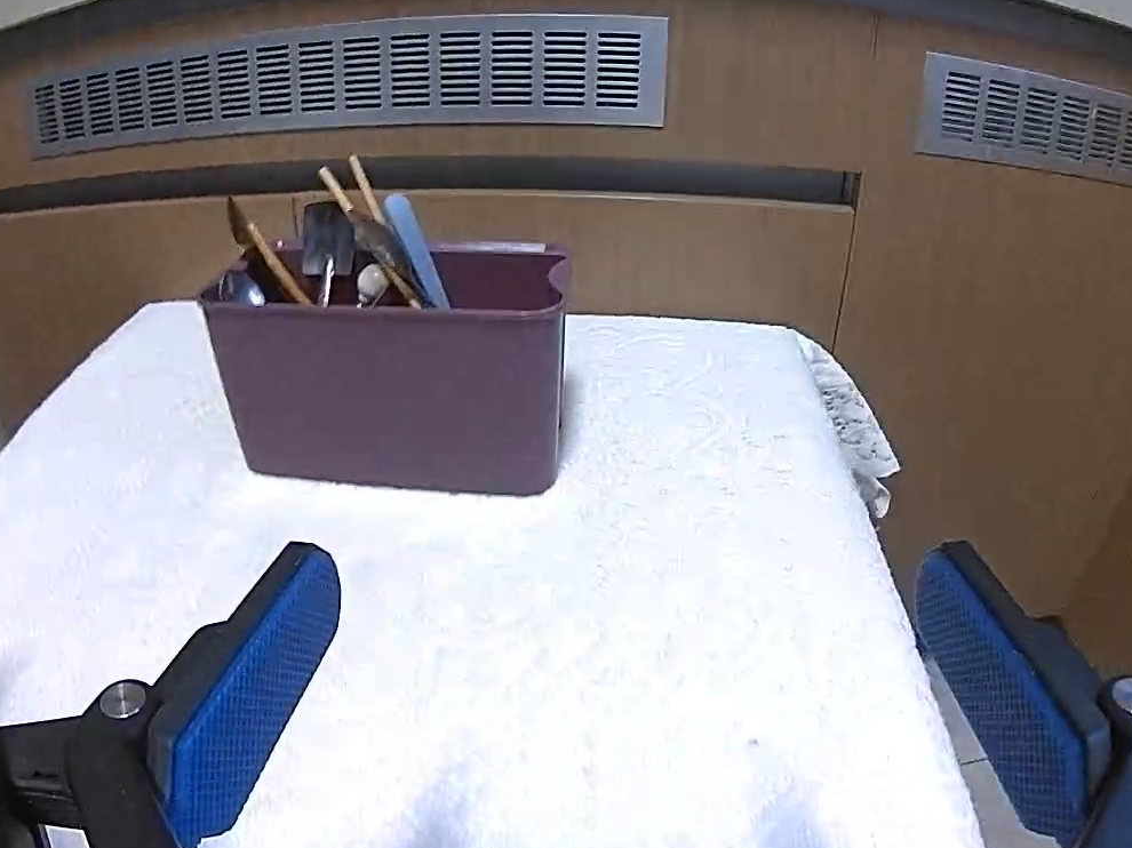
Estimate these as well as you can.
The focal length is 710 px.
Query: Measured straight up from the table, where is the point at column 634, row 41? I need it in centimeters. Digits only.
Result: 20.5
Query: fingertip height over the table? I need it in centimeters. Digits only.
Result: 14.2
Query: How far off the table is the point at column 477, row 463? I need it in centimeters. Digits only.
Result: 2.0
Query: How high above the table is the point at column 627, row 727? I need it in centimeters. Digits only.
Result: 0.0
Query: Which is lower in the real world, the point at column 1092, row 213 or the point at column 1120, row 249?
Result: point at column 1120, row 249
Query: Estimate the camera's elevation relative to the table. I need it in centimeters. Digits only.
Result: 23.5
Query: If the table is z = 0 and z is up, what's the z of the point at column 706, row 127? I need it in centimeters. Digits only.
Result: 14.6
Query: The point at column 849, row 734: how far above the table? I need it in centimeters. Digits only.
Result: 0.0
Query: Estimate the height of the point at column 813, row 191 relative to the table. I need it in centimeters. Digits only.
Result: 10.2
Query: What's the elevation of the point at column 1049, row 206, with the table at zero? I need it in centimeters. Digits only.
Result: 11.6
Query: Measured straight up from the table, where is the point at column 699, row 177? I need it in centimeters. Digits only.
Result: 10.7
